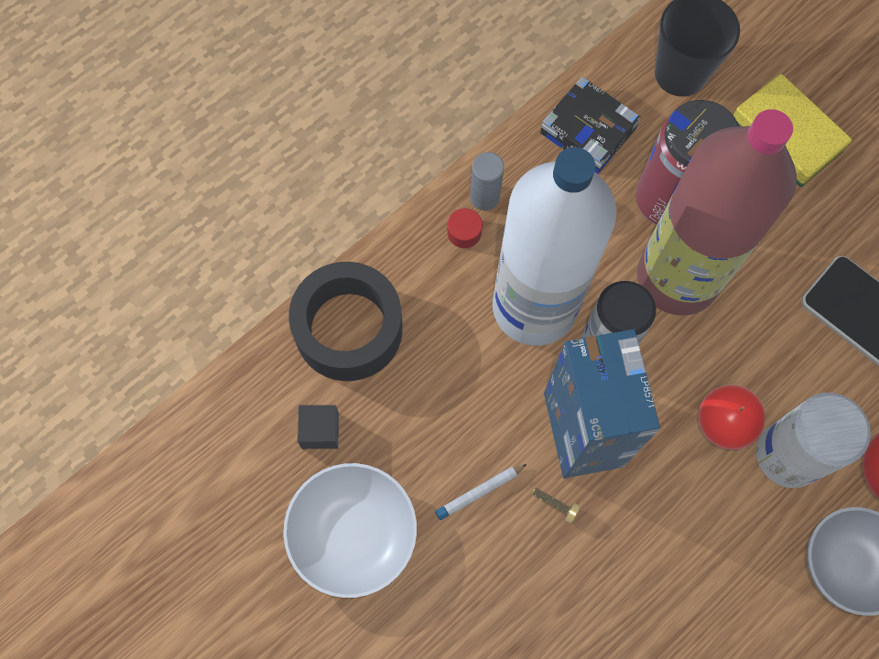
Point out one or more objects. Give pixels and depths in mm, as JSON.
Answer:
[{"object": "sponge", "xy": [808, 122], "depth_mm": 1106}, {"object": "box", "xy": [590, 123], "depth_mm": 1102}]

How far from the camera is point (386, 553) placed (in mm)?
981

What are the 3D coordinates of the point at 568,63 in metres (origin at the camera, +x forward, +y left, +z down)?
(2.024, -0.251, -0.519)

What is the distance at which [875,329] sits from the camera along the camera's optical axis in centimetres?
105.3

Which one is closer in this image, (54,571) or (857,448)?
(857,448)

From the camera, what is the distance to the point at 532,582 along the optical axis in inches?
38.59

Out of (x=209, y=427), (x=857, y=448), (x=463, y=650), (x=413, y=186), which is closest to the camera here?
(x=857, y=448)

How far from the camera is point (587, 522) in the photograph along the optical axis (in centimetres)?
99.8

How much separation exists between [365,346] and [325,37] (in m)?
1.203

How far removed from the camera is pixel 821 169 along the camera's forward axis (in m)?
1.114

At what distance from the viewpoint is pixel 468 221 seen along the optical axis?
1071mm

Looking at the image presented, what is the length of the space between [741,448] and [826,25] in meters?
0.515

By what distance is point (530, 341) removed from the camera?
104.3cm

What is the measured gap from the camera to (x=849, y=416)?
90.8cm

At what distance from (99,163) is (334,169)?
0.442m

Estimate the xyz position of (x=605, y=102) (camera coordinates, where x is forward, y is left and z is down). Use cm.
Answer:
(111.0, -17.8, -24.3)

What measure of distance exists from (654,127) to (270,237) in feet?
3.103

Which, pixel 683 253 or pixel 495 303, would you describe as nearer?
pixel 683 253
